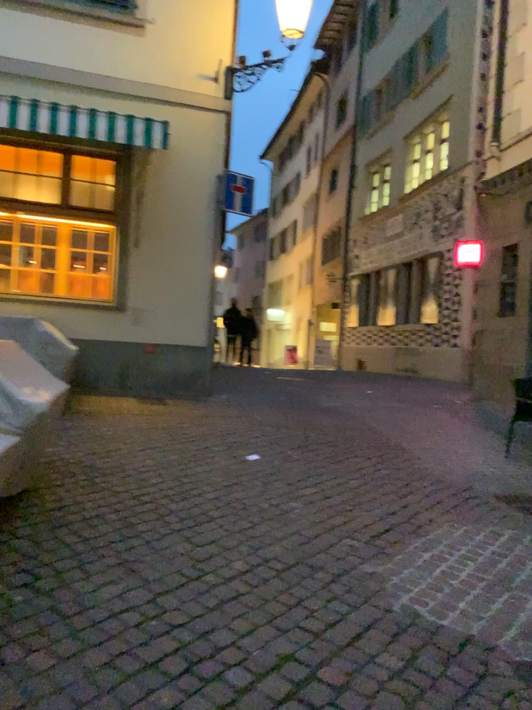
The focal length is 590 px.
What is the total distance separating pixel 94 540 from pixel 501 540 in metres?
2.45

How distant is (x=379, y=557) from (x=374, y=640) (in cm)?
86

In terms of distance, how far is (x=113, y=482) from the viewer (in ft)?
12.9

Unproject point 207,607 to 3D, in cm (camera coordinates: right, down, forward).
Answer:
(-24, 111, 253)

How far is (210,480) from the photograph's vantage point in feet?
14.0

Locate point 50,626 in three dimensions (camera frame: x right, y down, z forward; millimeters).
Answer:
(-820, 1065, 2252)

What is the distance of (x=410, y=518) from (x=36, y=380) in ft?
8.29

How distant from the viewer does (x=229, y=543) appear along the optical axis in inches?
126

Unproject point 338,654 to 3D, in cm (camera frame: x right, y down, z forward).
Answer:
(28, 118, 228)

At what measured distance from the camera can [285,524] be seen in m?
3.58

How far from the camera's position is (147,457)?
4613 millimetres

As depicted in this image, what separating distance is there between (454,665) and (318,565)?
90cm

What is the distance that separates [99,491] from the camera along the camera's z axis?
376cm

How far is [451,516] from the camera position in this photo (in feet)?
13.3

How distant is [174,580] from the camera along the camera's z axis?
2.73 m

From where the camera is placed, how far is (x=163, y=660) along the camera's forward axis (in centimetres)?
213
